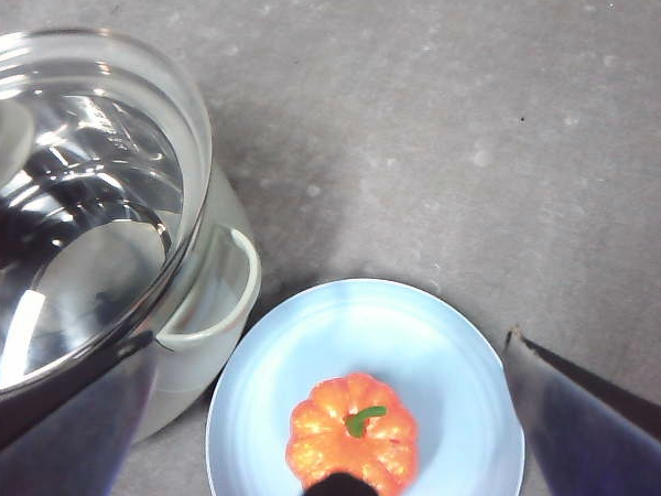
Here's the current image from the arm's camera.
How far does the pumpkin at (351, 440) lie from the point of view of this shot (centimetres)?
28.2 centimeters
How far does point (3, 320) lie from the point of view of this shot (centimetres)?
35.2 centimeters
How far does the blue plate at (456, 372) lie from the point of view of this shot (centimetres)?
34.3 centimeters
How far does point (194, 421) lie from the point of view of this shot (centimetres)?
35.2 centimeters
